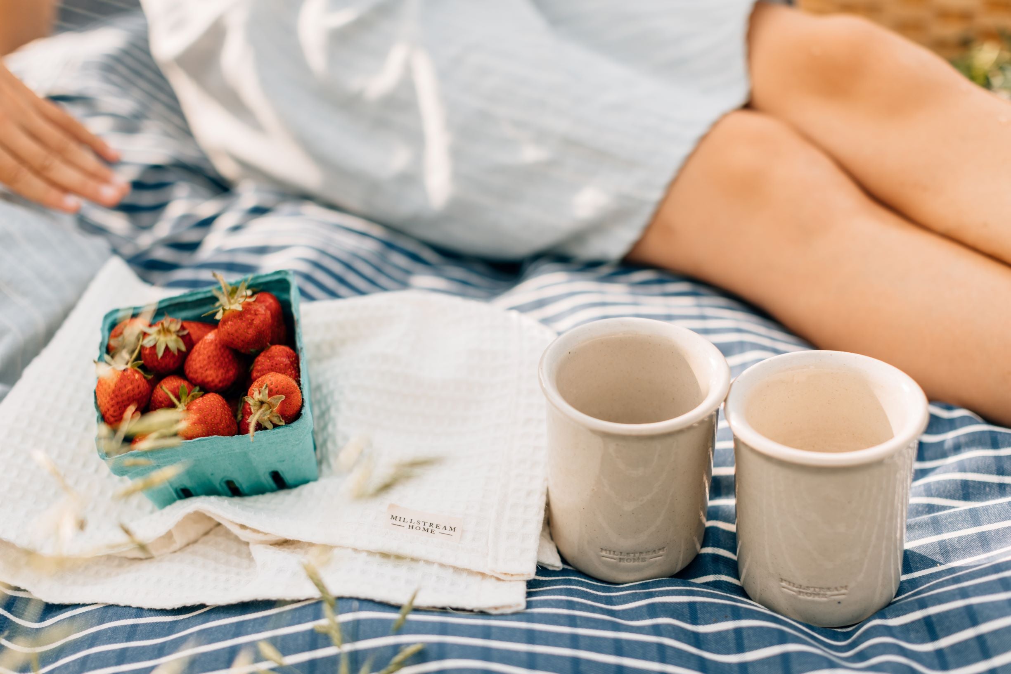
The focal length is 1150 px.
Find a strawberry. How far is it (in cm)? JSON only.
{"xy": [242, 318], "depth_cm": 55.5}
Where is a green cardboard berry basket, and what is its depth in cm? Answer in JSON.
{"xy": [237, 450], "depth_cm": 52.9}
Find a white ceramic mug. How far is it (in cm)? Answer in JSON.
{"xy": [823, 481], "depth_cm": 45.2}
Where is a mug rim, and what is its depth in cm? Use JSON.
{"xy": [824, 456], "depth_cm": 44.5}
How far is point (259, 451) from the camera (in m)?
0.53
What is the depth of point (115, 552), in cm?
53.5
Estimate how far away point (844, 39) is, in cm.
67.0
